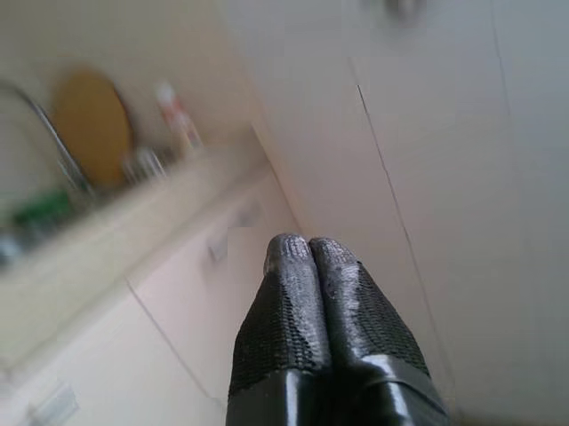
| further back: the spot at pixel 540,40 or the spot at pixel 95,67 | The spot at pixel 95,67. |
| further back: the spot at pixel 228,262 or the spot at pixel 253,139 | The spot at pixel 253,139. |
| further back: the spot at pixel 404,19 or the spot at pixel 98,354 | The spot at pixel 404,19. |
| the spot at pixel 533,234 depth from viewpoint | 57.6 cm. |
